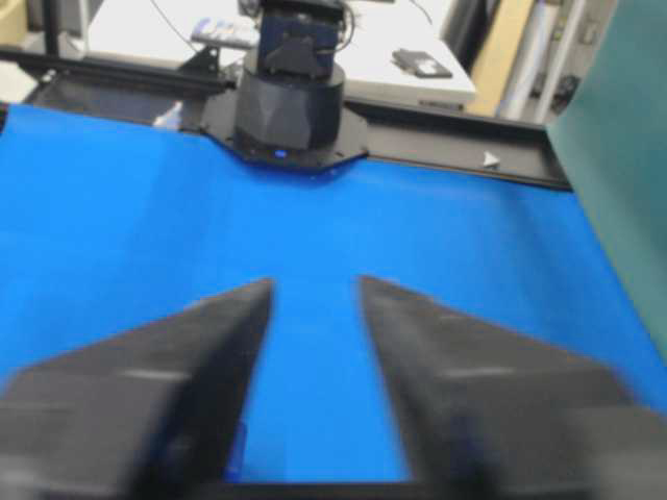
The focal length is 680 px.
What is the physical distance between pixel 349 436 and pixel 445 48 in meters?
1.02

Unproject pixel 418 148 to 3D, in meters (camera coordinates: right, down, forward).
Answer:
(0.111, -0.137, 0.837)

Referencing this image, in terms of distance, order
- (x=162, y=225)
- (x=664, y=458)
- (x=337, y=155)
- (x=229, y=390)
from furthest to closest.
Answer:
1. (x=337, y=155)
2. (x=162, y=225)
3. (x=229, y=390)
4. (x=664, y=458)

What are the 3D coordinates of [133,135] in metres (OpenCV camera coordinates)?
(-0.218, -0.138, 0.757)

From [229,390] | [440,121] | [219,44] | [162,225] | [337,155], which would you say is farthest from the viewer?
[219,44]

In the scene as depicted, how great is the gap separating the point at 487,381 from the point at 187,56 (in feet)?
3.41

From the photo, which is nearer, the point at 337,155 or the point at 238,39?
the point at 337,155

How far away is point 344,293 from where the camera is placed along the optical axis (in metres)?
0.61

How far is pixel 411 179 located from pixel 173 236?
0.955ft

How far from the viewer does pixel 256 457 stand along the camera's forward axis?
1.482 feet

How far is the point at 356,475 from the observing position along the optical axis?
1.499ft

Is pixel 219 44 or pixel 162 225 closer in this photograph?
pixel 162 225

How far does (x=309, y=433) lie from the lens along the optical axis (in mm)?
477

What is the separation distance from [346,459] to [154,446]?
1.327ft

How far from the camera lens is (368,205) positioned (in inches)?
28.46

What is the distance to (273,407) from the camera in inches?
19.26

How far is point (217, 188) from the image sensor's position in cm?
70.4

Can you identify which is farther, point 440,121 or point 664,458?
point 440,121

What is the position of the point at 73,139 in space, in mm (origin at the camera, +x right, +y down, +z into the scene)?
(-274, -129, 726)

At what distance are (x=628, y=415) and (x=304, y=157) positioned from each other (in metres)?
0.69

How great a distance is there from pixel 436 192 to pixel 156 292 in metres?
0.35

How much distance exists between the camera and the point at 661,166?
0.67 meters

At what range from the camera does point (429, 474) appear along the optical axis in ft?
0.38
